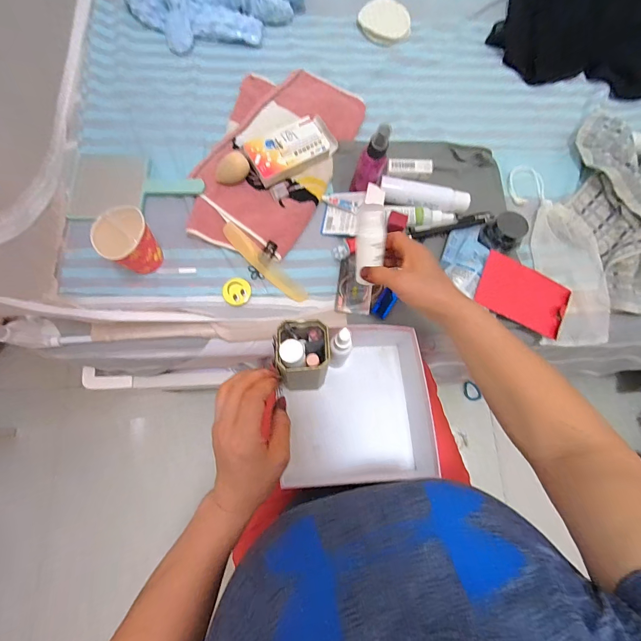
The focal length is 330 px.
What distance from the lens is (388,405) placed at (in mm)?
519

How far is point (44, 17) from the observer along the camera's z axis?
0.577 meters

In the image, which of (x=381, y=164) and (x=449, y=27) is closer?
(x=381, y=164)

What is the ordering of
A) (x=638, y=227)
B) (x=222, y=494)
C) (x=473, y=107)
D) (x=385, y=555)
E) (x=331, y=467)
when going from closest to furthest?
(x=385, y=555)
(x=222, y=494)
(x=331, y=467)
(x=638, y=227)
(x=473, y=107)

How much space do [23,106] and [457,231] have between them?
725 millimetres

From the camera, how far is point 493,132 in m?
0.626

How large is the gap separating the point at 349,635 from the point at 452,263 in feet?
1.529

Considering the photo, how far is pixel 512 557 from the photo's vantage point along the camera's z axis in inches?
8.62

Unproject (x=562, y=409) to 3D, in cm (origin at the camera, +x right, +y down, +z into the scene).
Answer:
(22.4, 8.2, 30.4)

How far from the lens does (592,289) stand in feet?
1.750

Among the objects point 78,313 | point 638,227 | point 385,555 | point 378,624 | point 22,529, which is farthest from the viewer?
point 22,529

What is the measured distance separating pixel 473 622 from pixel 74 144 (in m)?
0.790

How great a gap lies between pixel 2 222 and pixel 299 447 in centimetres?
51.4

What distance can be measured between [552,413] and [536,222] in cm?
38.5

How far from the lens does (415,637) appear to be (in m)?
0.195

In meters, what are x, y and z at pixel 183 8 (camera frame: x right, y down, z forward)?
(-0.248, -0.562, 0.595)

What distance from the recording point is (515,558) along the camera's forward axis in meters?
0.218

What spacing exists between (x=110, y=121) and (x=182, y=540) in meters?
0.642

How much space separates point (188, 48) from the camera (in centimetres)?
61.1

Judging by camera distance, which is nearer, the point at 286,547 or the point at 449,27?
the point at 286,547

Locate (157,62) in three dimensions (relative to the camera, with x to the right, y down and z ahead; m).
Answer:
(-0.298, -0.472, 0.605)

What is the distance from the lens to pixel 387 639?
19.9 cm

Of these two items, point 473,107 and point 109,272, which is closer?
point 109,272
